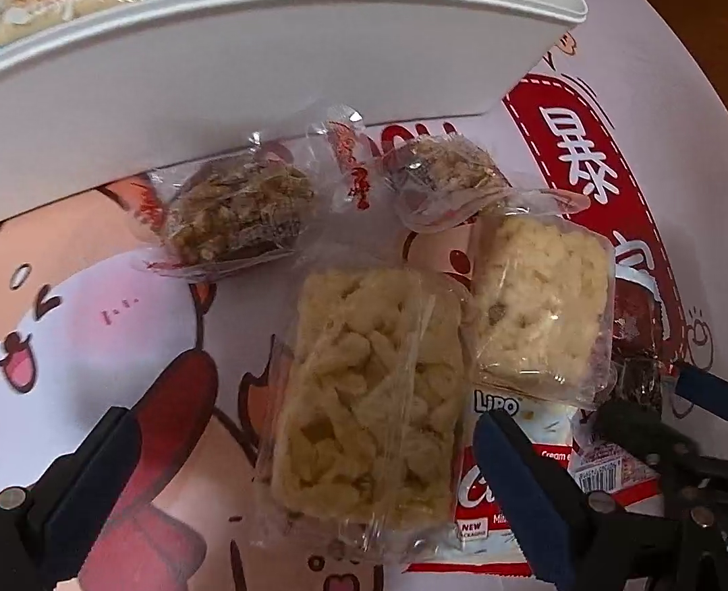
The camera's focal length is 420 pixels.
distance camera to the red cookie packet at (479, 550) (millimeters): 127
closest to lens, the round pink cartoon-print table at (49, 312) or the white bin at (185, 63): white bin
camera-to-spot at (111, 324) distance (millimeters): 131
the spot at (232, 377) depth value (millimeters): 139
the spot at (182, 569) distance to camera (millimeters): 114
